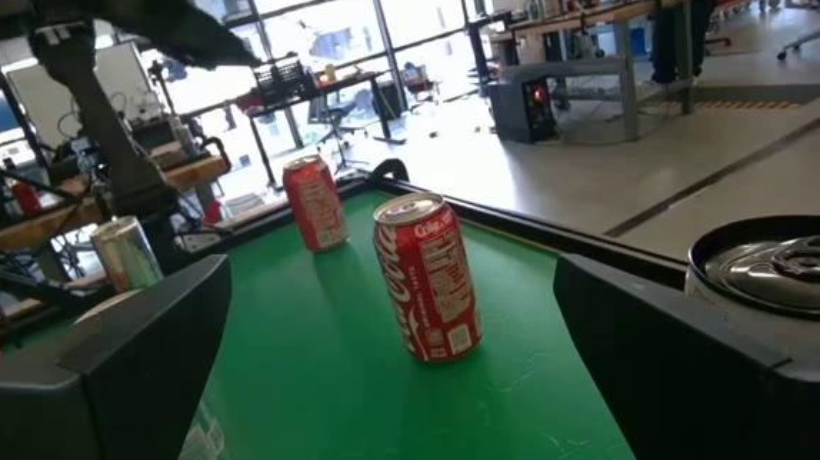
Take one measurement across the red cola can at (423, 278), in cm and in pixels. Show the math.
Real span ≈ 6.0 cm
Edges: (387, 287), (468, 267)
Span in the image = √((468 - 387)² + (287 - 267)²) = 83 px
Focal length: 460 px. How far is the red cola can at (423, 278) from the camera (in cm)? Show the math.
Distance from the camera = focal length · real span / span in the image = 460 · 6.0 / 83 = 33.3 cm
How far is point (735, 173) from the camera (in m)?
2.151
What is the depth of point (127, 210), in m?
0.652
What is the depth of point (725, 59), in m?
3.837
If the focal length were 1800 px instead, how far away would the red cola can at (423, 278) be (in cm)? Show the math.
Distance from the camera = focal length · real span / span in the image = 1800 · 6.0 / 83 = 130.1 cm
